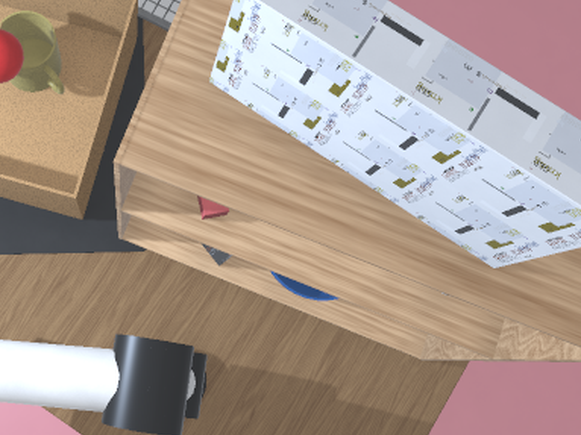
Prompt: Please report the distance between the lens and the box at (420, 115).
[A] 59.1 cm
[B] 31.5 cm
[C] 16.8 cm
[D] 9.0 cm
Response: A

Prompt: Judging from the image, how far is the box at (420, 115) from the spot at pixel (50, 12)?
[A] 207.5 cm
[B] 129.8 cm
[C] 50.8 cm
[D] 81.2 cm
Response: D

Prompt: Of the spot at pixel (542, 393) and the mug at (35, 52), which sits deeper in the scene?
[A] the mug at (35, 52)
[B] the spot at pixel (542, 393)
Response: B

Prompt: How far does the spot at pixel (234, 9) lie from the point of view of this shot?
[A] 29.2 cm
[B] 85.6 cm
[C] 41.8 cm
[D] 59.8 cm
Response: D

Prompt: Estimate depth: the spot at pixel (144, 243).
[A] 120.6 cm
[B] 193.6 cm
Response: A

